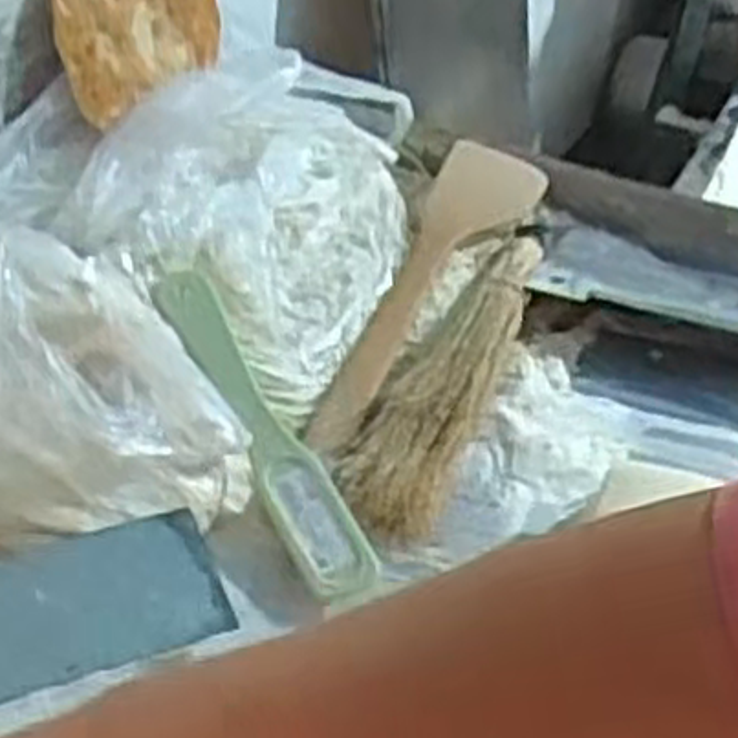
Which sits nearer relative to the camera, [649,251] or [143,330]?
[143,330]

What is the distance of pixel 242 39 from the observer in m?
0.93

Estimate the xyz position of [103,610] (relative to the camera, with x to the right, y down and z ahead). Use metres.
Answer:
(-0.126, 0.115, 0.632)

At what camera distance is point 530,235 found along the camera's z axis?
35.73 inches

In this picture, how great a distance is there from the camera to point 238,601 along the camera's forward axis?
65.2 centimetres

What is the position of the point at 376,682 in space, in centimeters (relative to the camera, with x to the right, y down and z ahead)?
(0.2, 8.6, 36.9)

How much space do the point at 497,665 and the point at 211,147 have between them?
52.7 cm

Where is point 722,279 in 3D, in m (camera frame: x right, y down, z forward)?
(0.223, -0.056, 0.879)

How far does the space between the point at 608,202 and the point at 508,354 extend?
0.16 m

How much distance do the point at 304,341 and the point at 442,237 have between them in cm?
13.9

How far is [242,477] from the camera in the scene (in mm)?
718

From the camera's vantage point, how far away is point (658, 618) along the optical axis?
0.36 meters

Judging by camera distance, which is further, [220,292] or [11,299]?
[220,292]

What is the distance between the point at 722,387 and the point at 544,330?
111 millimetres

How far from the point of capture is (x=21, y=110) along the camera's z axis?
2.643 ft

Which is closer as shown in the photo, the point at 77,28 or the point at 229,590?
the point at 229,590

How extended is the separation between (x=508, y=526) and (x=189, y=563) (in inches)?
6.85

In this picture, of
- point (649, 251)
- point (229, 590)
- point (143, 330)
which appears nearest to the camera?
point (229, 590)

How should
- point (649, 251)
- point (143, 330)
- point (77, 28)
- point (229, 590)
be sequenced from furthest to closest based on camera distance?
point (649, 251)
point (77, 28)
point (143, 330)
point (229, 590)

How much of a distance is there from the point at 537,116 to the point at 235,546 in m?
1.50

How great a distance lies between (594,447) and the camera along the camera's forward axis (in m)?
0.77

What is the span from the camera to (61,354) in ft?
2.22

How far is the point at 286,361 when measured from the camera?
2.535 ft
